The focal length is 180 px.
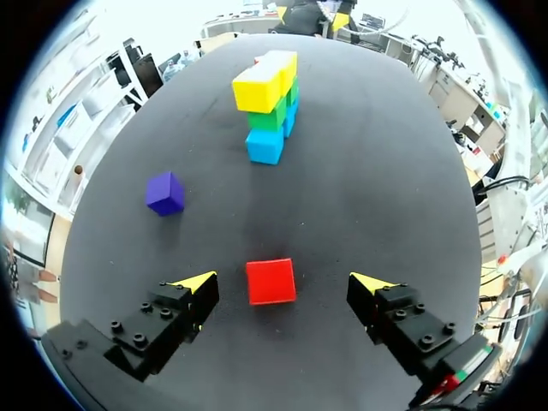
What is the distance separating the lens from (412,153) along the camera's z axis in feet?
0.656

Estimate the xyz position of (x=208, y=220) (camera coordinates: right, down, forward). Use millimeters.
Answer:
(-70, 10, 162)

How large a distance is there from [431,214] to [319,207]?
145mm

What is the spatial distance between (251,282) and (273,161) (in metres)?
0.119

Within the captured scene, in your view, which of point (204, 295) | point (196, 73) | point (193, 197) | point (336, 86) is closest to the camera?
point (204, 295)

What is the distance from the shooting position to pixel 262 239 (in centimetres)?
15.5

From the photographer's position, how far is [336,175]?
0.594ft

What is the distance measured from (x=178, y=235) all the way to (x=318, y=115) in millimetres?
227

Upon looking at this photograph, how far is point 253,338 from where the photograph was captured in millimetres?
121

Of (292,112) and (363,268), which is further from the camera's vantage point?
(292,112)

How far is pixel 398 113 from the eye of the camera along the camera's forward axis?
0.239m

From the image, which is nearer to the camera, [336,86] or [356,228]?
[356,228]

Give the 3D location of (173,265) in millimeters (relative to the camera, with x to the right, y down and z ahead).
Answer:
(-104, 54, 144)

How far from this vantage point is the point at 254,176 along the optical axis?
0.180 metres

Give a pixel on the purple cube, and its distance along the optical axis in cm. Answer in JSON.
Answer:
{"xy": [164, 193], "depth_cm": 14.1}

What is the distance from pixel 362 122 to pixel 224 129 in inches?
7.55

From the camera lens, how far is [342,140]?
20.2cm

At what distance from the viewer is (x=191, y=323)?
6.5 cm
